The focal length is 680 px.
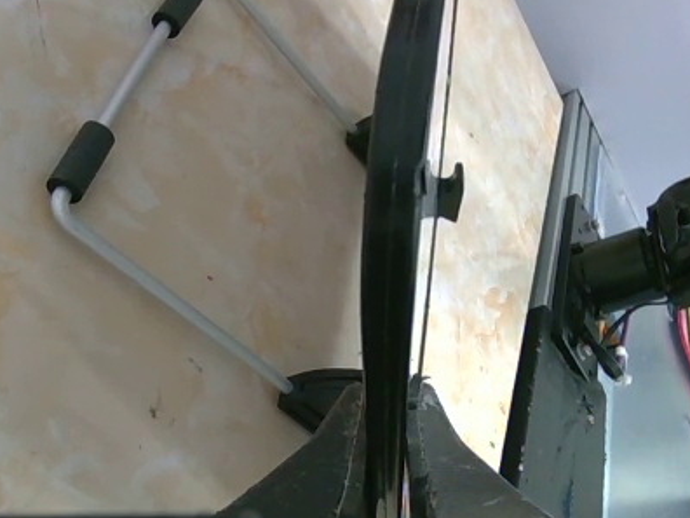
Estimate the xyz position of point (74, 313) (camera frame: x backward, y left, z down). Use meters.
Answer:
(-0.197, 0.077, 0.016)

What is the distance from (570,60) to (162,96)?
24.60 inches

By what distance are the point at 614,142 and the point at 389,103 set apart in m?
0.803

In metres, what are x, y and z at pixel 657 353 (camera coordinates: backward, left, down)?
(-0.759, -0.362, 0.108)

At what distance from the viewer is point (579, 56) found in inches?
29.90

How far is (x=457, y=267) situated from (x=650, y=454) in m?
0.360

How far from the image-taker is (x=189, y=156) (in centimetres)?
25.3

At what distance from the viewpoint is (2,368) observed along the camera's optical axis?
0.577ft

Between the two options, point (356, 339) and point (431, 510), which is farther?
point (356, 339)

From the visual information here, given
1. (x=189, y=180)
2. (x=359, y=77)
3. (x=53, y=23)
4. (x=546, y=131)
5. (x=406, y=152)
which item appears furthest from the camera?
(x=546, y=131)

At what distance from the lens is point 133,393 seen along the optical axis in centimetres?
20.4

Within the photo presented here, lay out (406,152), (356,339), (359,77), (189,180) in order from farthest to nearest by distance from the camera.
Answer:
(359,77) → (356,339) → (189,180) → (406,152)

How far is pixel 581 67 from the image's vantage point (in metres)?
0.767

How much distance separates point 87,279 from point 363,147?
0.179 meters

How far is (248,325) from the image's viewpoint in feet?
0.823

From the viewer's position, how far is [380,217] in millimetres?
79

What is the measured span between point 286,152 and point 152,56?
0.234 feet

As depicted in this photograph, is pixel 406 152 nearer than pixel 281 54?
Yes

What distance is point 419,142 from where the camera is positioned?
7.9cm

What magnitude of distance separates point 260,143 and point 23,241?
4.68 inches

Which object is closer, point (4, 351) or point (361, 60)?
point (4, 351)

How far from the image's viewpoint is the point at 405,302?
8.3 cm

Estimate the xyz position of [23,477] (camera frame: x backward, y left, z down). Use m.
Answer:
(-0.171, 0.081, 0.055)
